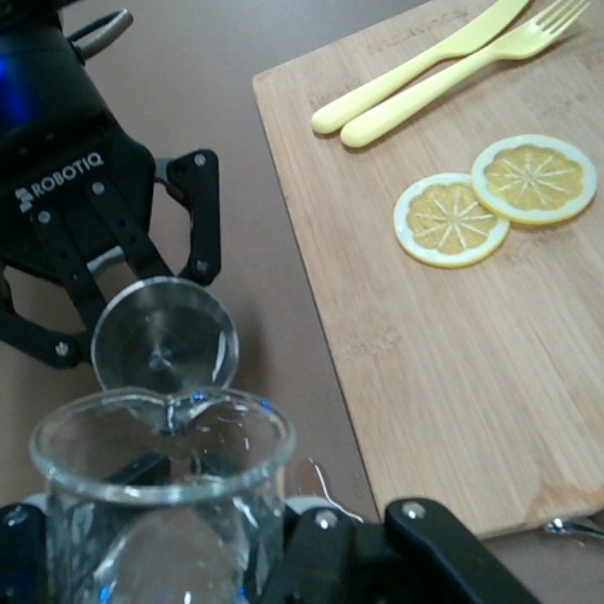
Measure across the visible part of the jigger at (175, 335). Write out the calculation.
True size ≈ 5.1 cm
Opposite edges: (94, 335), (237, 335)
Apparent size = 237 − 94 = 143 px
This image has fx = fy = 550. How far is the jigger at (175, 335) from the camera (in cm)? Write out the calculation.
Depth = focal length × true size / apparent size = 550 × 5.1 / 143 = 19.6 cm
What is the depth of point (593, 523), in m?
0.215
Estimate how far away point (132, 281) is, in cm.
22.7
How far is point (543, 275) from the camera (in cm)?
26.0
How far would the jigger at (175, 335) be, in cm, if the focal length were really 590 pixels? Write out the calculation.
Depth = focal length × true size / apparent size = 590 × 5.1 / 143 = 21.0 cm
